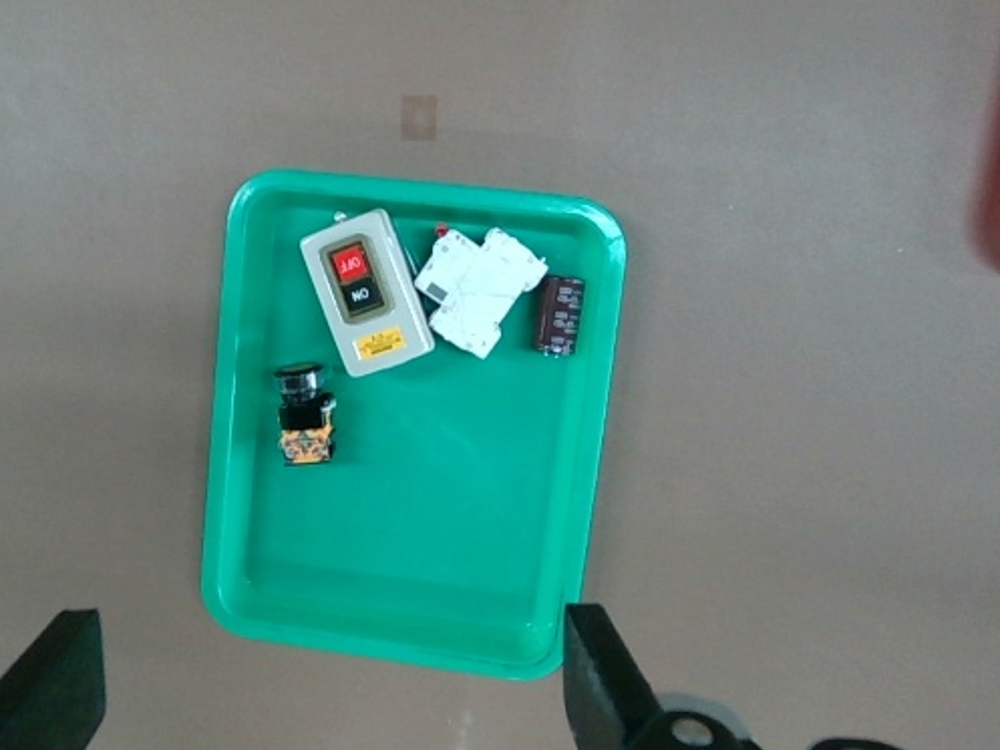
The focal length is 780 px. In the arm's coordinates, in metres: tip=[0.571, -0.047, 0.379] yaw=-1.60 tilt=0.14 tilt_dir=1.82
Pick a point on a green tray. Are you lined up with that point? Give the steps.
Green tray: pixel (431, 547)
Spot straight below the gripper: (445, 345)
Offset right in the image ≈ -0.013 m
Offset up in the image ≈ -0.146 m
Image right, in the arm's axes = (cos(yaw), sin(yaw)) = (cos(-1.60), sin(-1.60)) = (-0.029, -1.000)
Image up, in the arm's axes = (-sin(yaw), cos(yaw)) = (1.000, -0.029)
Move = offset right × image right + offset up × image up = -0.013 × (-0.029, -1.000) + (-0.146) × (1.000, -0.029) = (-0.146, 0.017) m
New position = tip + move = (0.571, -0.047) + (-0.146, 0.017) = (0.425, -0.030) m
Distance to move = √((-0.146)² + 0.017²) = 0.147 m
Lined up (within 0.02 m)? 0.147 ≥ 0.02, so no
